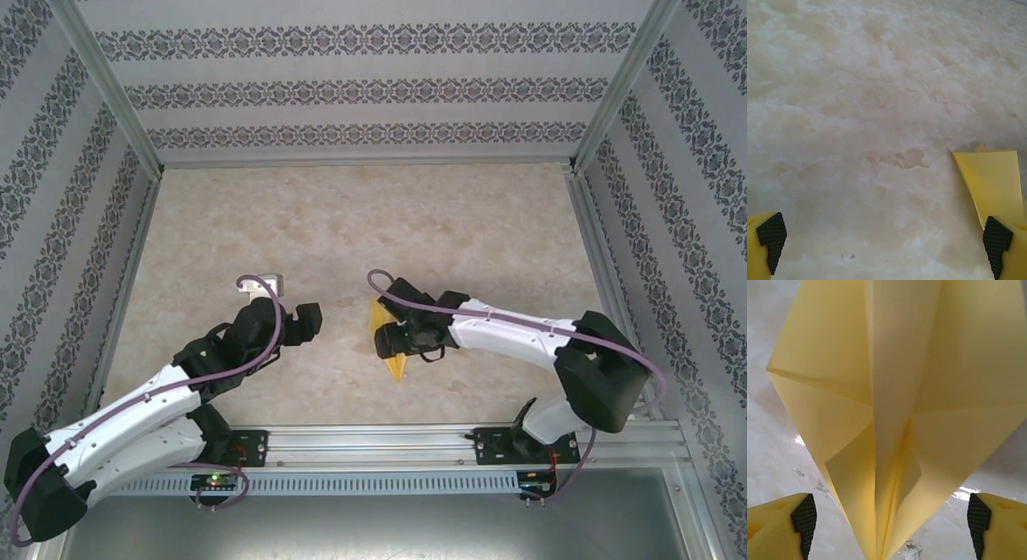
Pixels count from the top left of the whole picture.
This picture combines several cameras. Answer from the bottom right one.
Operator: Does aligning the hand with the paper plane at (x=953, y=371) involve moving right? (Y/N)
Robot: Y
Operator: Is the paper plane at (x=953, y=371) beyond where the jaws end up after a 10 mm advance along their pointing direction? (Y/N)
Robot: Y
